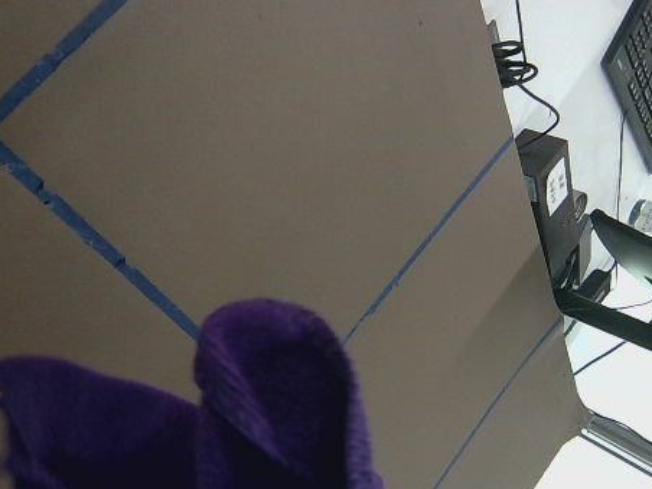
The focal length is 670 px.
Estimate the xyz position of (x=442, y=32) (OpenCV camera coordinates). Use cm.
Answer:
(10.5, -19.1, 60.7)

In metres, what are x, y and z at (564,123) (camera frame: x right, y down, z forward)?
(0.372, -0.189, 1.044)

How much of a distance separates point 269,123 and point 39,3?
7.19 inches

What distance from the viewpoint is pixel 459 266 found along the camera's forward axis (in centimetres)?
78.0

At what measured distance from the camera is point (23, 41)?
36.7cm

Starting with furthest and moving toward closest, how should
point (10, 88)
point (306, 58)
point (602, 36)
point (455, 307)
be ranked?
point (602, 36) > point (455, 307) > point (306, 58) > point (10, 88)

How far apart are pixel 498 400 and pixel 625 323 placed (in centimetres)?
25.7

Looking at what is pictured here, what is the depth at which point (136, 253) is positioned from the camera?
1.523 feet

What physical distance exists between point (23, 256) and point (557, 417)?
1076mm

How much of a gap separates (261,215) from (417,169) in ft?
0.631

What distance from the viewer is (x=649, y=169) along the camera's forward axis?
53.97 inches

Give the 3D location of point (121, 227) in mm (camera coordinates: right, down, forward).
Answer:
(-136, -11, 449)

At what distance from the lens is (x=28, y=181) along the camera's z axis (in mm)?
395

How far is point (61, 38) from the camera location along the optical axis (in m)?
0.380

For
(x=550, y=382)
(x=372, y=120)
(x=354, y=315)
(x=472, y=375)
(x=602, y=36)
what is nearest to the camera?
(x=372, y=120)

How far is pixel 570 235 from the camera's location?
1.073m

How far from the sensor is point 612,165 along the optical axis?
1.235 metres

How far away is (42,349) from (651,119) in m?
1.172

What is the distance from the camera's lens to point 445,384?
0.865 metres

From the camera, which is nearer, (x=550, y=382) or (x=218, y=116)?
(x=218, y=116)

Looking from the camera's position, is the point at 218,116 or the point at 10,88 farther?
the point at 218,116

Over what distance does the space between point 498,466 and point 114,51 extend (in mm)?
953

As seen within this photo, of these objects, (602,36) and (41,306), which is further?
(602,36)
